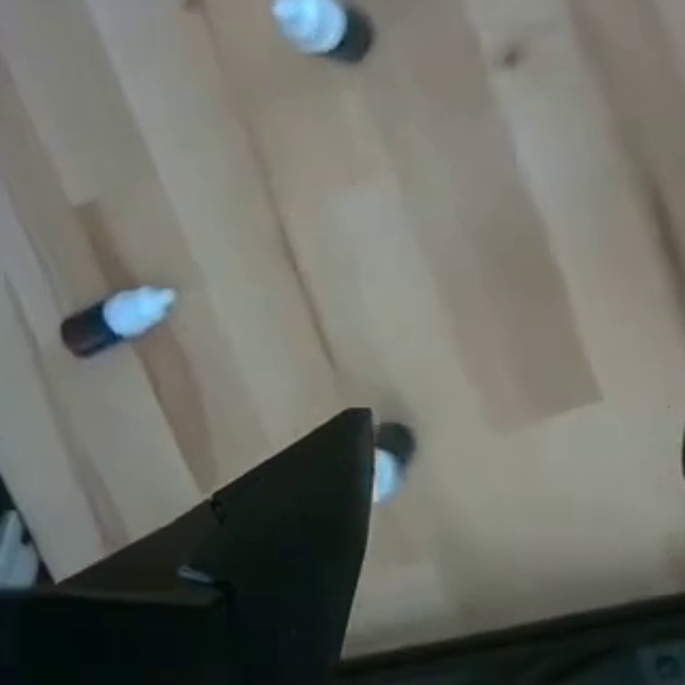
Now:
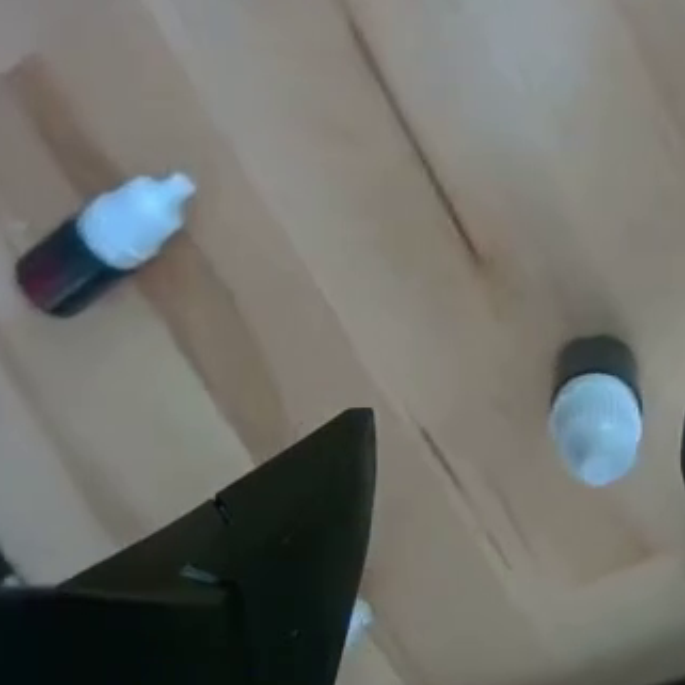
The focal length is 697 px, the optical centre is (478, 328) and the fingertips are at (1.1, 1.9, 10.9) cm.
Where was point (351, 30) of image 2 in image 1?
[280, 231]
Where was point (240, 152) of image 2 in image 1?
[206, 283]
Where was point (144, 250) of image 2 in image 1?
[140, 328]
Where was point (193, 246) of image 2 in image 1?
[170, 331]
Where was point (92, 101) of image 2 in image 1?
[126, 235]
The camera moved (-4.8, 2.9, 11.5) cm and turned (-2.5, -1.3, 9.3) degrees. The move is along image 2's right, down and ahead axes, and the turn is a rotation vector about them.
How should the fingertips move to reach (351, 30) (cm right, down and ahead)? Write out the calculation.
Same point in image 1: (280, 231)
Lens distortion: small
Without the rotation = (280, 231) rotated by (2.5, 1.3, -9.3) degrees = (280, 233)
Parallax in y = 233 - 30 = 203 px
Pixels from centre = 233 - 328 = -95 px
Depth = (focal length * move down - pixels from centre * move ahead) / parallax = (697 * 2.9 - (-95) * 11.5) / 203 = (2021.3 - (-1092.5)) / 203 = 3113.8 / 203 = 15.3 cm
Right of the camera = (x - centre x) * depth / focal length = (351 - 478) * 15.3 / 697 = -2.8 cm
Down from the camera = (y - centre y) * depth / focal length = (30 - 328) * 15.3 / 697 = -6.5 cm
From the fingertips = (right, down, depth) - fingertips = (-2.8, -6.5, 15.3) - (1.1, 1.9, 10.9) = (-3.9, -8.4, 4.4) cm
Between the fingers? no
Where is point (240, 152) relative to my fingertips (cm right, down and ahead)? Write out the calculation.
Same point in image 1: (206, 283)
Lens distortion: small
Without the rotation = (206, 283) rotated by (2.5, 1.3, -9.3) degrees = (217, 296)
Parallax in y = 296 - 152 = 144 px
Pixels from centre = 296 - 328 = -32 px
Depth = (focal length * move down - pixels from centre * move ahead) / parallax = (697 * 2.9 - (-32) * 11.5) / 144 = (2021.3 - (-368)) / 144 = 2389.3 / 144 = 16.6 cm
Right of the camera = (x - centre x) * depth / focal length = (240 - 478) * 16.6 / 697 = -5.7 cm
Down from the camera = (y - centre y) * depth / focal length = (152 - 328) * 16.6 / 697 = -4.2 cm
From the fingertips = (right, down, depth) - fingertips = (-5.7, -4.2, 16.6) - (1.1, 1.9, 10.9) = (-6.8, -6.1, 5.7) cm
Between the fingers? no
